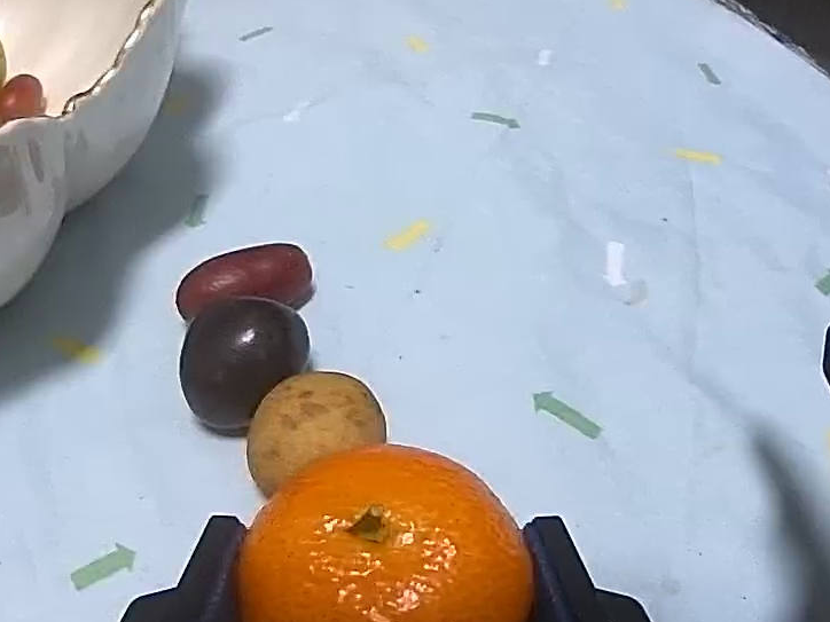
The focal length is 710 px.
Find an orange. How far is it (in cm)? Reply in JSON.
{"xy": [382, 575], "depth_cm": 9.3}
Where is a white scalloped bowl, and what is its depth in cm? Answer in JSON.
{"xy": [83, 1], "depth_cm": 23.9}
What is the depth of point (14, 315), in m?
0.176
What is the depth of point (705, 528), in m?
0.127
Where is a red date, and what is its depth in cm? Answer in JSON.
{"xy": [274, 270], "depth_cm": 16.4}
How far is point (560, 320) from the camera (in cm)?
16.4
